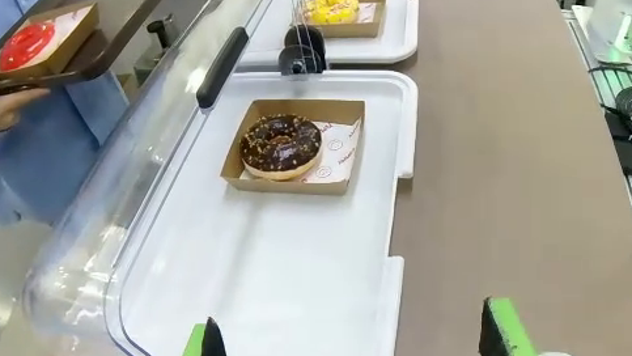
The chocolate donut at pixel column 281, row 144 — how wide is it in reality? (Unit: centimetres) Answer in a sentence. I'd estimate 9.0 centimetres.
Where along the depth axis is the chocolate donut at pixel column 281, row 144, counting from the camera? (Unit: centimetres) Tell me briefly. Looks like 51.2 centimetres.
